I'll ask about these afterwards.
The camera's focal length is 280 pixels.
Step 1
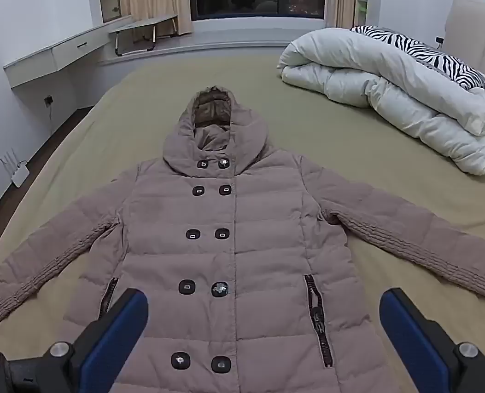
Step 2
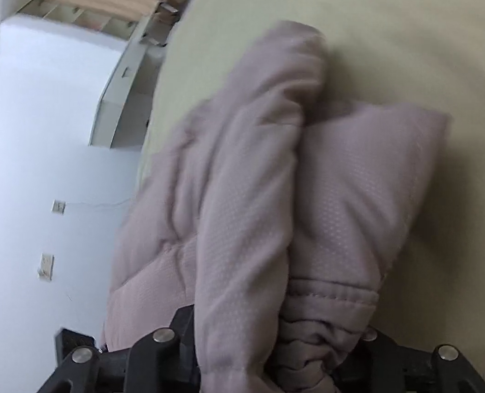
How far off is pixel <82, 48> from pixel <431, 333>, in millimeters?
2911 millimetres

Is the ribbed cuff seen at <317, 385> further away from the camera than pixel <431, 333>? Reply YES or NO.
NO

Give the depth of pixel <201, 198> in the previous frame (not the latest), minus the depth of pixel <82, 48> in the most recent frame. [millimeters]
-1448 millimetres

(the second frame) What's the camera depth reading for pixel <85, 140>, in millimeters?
2086 millimetres

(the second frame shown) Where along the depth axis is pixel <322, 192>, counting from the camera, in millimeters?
100 millimetres

